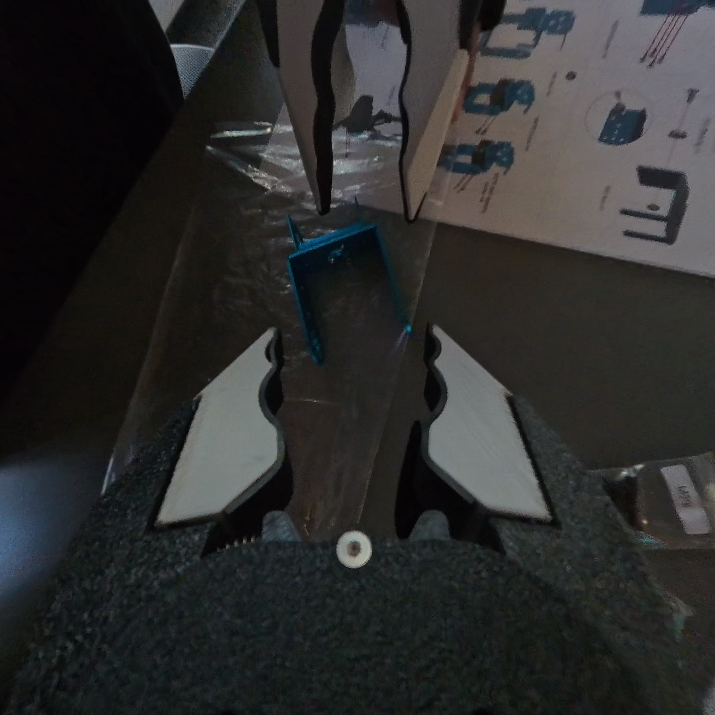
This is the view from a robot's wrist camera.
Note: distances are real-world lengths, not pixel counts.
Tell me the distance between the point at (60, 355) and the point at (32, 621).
The point at (60, 355) and the point at (32, 621) are 7.3 inches apart.
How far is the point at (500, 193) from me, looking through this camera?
From the lens, the point at (500, 193) is about 7.0 inches away.
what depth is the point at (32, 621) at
The image puts the point at (32, 621) at a depth of 8.2 inches.
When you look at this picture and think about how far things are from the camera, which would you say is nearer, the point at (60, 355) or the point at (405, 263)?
Comparing the point at (60, 355) with the point at (405, 263), the nearer to the camera is the point at (405, 263).
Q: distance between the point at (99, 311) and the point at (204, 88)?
As the crow flies, the point at (99, 311) to the point at (204, 88) is 7.4 inches.
